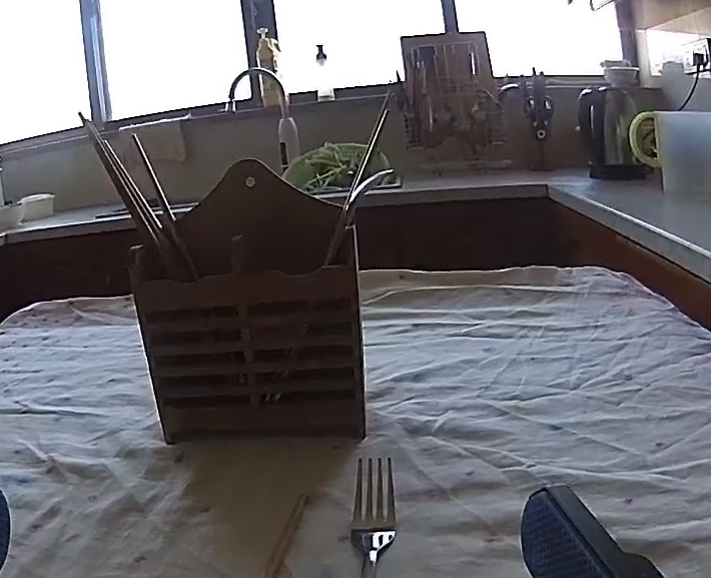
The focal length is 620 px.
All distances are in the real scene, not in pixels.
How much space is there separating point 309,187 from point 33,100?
1362 millimetres

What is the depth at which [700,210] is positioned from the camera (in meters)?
0.89

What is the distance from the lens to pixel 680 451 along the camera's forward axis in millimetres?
340

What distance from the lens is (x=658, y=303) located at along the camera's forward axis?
608 millimetres

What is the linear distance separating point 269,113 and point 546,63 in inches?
38.72

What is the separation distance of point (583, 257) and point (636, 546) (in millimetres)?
945

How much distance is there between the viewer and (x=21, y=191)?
2.09 metres

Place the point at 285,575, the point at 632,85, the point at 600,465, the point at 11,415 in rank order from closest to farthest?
the point at 285,575, the point at 600,465, the point at 11,415, the point at 632,85

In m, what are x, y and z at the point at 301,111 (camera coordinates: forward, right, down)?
(1.939, -0.163, -0.574)

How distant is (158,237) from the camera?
0.42 meters

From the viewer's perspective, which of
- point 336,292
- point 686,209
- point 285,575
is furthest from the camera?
point 686,209

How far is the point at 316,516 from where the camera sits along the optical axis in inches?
12.61

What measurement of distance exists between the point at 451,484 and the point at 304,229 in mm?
204

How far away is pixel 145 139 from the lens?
1.98 meters

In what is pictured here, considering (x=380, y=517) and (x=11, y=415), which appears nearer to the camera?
(x=380, y=517)

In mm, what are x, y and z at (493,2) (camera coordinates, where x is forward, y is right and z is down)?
(1986, 515, -1004)

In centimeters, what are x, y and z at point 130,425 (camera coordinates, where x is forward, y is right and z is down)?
(43.8, -16.9, 10.4)

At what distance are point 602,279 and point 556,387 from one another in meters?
0.27

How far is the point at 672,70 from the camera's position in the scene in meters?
1.70

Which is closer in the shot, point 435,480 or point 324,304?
point 435,480

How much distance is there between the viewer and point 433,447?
387mm

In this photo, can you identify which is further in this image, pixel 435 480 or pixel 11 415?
pixel 11 415

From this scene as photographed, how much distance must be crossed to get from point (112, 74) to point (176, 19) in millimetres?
335
